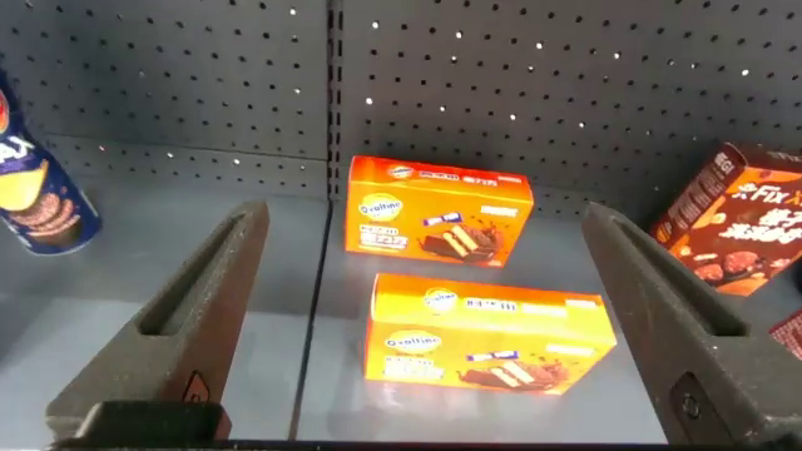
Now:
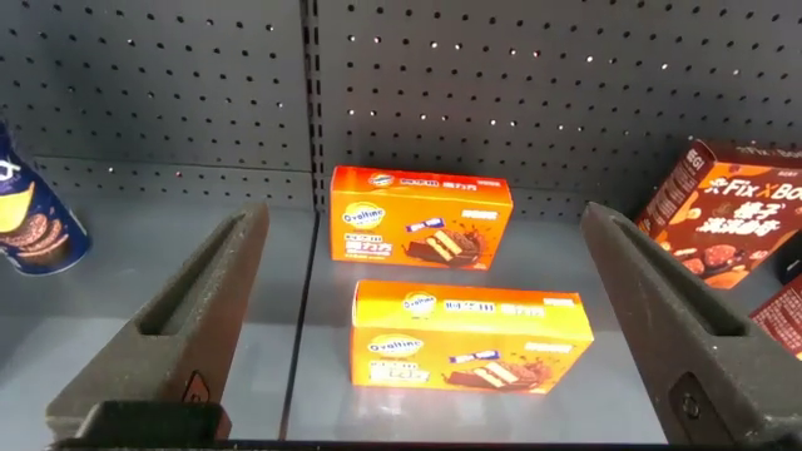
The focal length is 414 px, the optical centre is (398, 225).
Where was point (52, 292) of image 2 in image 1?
[61, 273]
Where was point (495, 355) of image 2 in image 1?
[514, 355]
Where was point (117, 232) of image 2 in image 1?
[127, 214]
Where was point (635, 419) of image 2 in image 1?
[650, 424]
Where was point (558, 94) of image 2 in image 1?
[582, 91]
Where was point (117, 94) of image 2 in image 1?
[132, 73]
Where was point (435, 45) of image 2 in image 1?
[460, 35]
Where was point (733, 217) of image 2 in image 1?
[758, 223]
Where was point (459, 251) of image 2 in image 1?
[475, 247]
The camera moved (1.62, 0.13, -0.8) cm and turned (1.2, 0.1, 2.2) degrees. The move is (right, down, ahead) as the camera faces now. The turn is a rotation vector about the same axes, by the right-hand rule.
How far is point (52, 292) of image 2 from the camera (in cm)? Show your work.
Same point in image 1: (61, 273)
Lens distortion: small
Corrected for the turn = (61, 273) rotated by (-1.2, -0.1, -2.2) degrees = (61, 295)
Disparity in x = 61 − 52 = 9 px, too small to triangulate
Estimated depth ≈ 40.1 cm
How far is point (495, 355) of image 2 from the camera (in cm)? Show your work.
Same point in image 1: (514, 355)
Lens distortion: small
Corrected for the turn = (514, 355) rotated by (-1.2, -0.1, -2.2) degrees = (519, 360)
Disparity in x = 519 − 495 = 24 px
Pixels from centre = 519 − 398 = 121 px
Depth = (focal length × move right − pixels from centre × move ahead) ÷ disparity = (414 × 1.62 − 121 × (-0.8)) ÷ 24 = (670.68 − (-96.8)) ÷ 24 = 767.48 ÷ 24 = 32.0 cm
